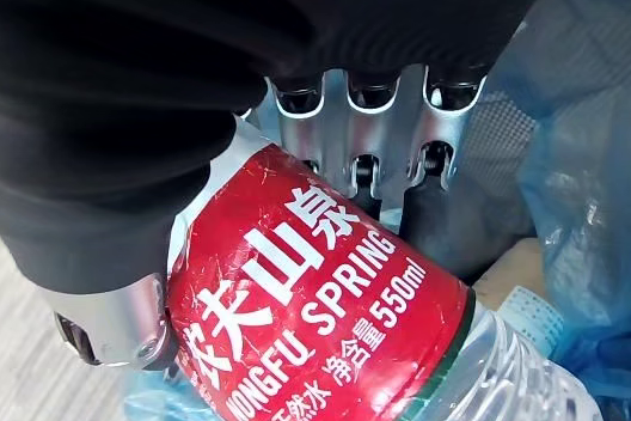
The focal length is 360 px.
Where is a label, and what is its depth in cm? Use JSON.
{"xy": [319, 329], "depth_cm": 6.7}
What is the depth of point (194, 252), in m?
0.076
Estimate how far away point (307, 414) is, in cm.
6.8
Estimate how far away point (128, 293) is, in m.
0.072
